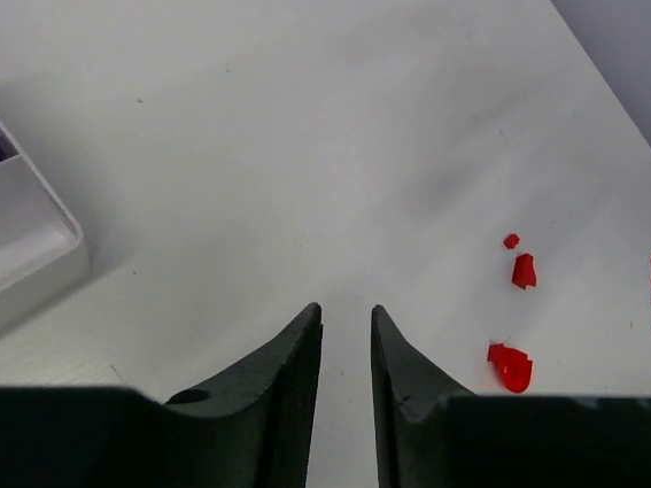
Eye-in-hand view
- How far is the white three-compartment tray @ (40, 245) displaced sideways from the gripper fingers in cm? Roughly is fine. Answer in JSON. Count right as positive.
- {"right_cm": -21}
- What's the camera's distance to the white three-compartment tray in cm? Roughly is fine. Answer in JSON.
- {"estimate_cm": 29}
